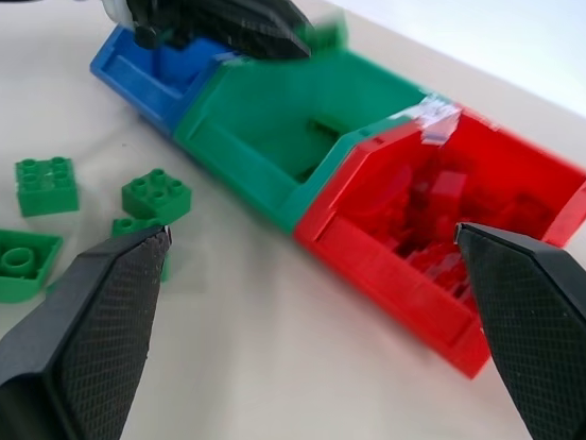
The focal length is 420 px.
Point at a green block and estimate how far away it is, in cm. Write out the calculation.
Pixel: (6, 264)
Edges: (7, 302), (11, 230)
Size in pixels = √((11 - 7)² + (302 - 230)²) = 72 px
Real size ≈ 3.6 cm
Distance from the camera = focal length · real size / size in pixels = 420 · 3.6 / 72 = 21.0 cm
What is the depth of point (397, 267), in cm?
22.4
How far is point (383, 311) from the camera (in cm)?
24.5
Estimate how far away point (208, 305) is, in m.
0.227
